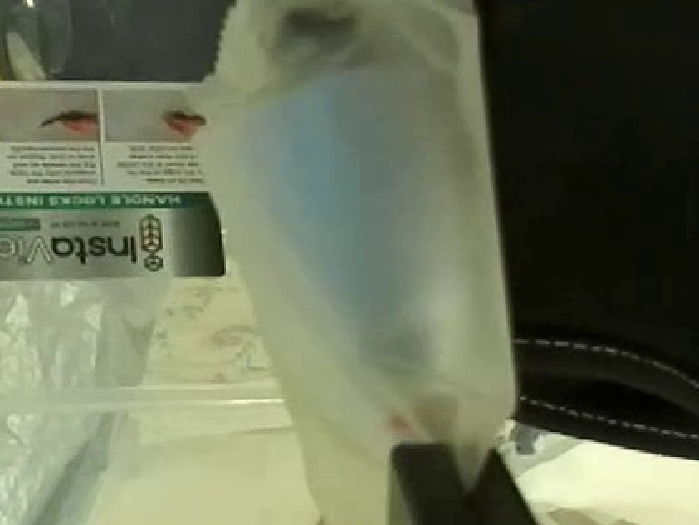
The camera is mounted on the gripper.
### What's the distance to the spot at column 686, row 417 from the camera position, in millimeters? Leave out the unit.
423

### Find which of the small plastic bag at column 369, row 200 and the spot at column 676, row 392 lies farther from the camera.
spot at column 676, row 392

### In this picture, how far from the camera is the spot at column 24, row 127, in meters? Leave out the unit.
0.528

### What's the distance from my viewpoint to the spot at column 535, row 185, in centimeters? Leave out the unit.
40.8

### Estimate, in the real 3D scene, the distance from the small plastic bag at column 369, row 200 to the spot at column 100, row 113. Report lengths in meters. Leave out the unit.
0.386

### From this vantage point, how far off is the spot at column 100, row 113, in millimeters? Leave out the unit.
536

